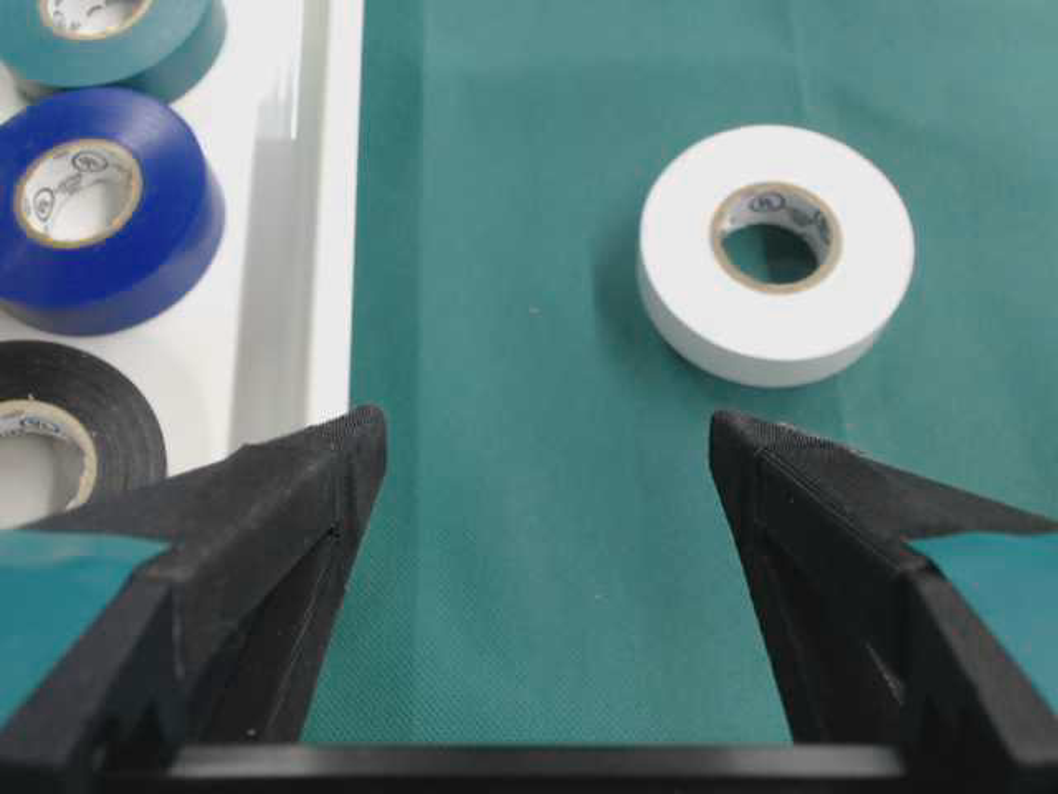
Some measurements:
Query: Estimate the white roll at (751,331)'s real width, not how big it looks in the image. Give it in centimetres. No need to be exact. Leave out the unit.
Result: 7
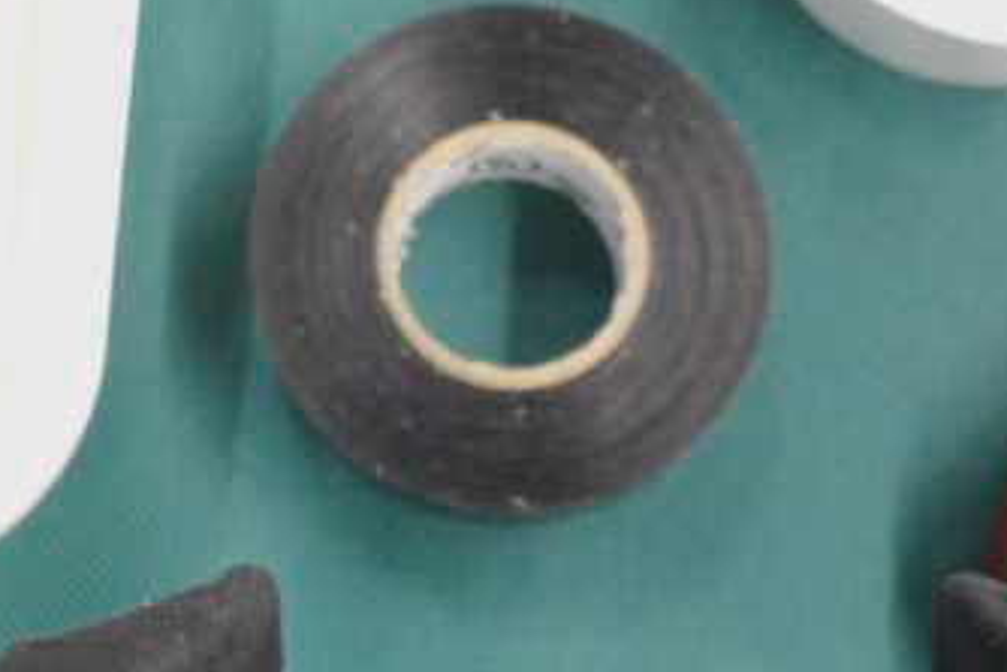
Query: Estimate the black roll at (529,94)'s real width, not how big it looks in the image. Give it in centimetres. No need to be exact. Leave out the unit.
Result: 7
